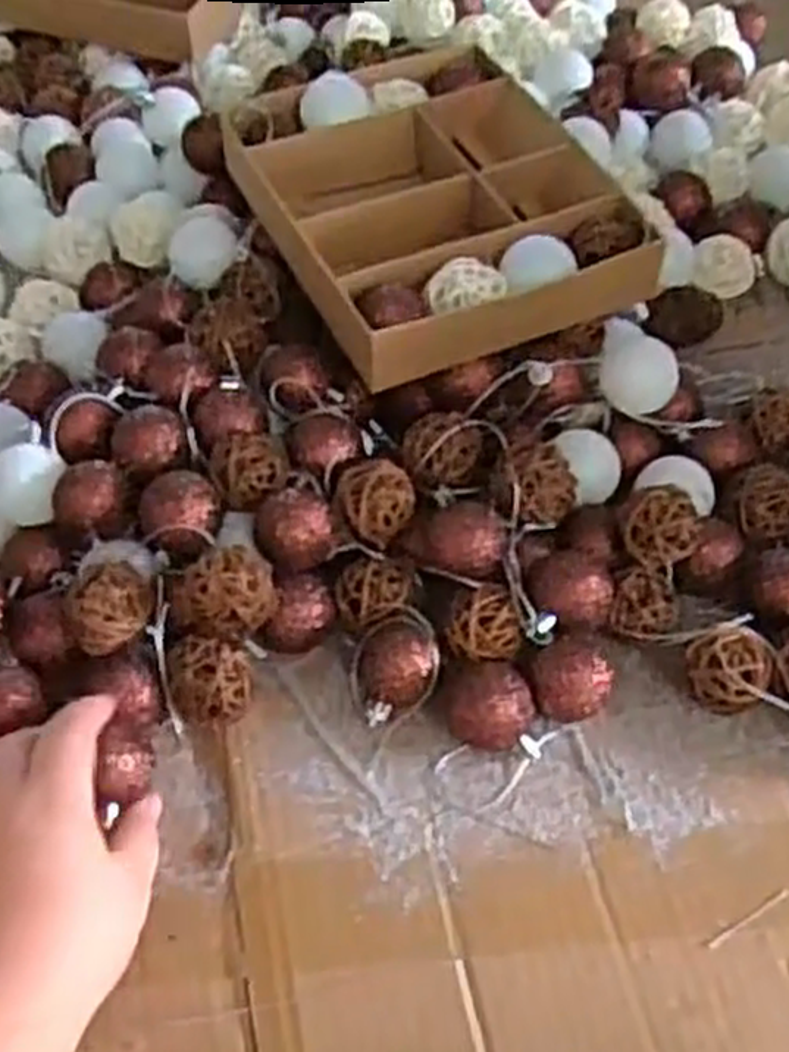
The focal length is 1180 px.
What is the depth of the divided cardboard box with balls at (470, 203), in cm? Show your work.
Edge pixels: (224, 117), (656, 292)
Real size ≈ 24.8 cm
Size in the image = √((656 - 224)² + (292 - 117)²) = 466 px
Depth = focal length · real size / size in the image = 1180 · 24.8 / 466 = 62.8 cm
